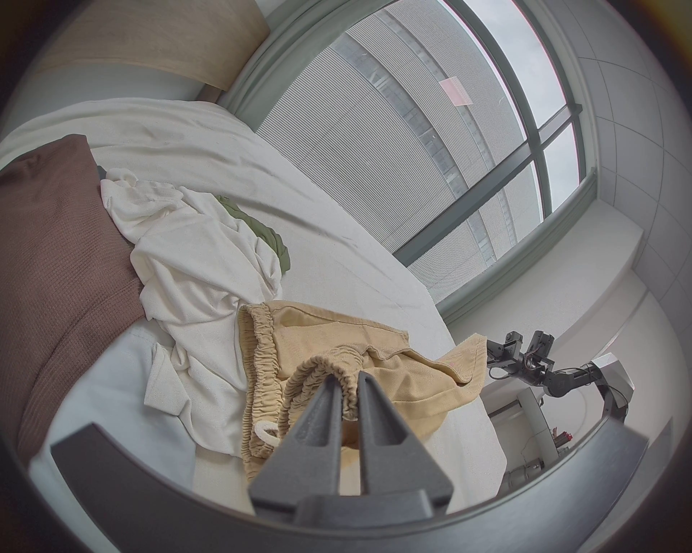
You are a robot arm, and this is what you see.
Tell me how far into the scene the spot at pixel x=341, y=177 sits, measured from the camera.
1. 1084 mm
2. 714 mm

1.

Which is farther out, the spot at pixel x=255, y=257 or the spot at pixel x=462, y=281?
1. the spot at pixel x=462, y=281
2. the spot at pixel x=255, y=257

1.

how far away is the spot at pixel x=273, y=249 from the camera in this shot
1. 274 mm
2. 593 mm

1.

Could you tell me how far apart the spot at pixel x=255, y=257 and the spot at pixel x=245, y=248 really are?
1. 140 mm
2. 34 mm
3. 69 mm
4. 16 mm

4.

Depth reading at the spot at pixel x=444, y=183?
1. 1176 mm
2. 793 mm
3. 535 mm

1.

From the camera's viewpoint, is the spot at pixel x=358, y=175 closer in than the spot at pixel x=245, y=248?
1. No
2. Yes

1.

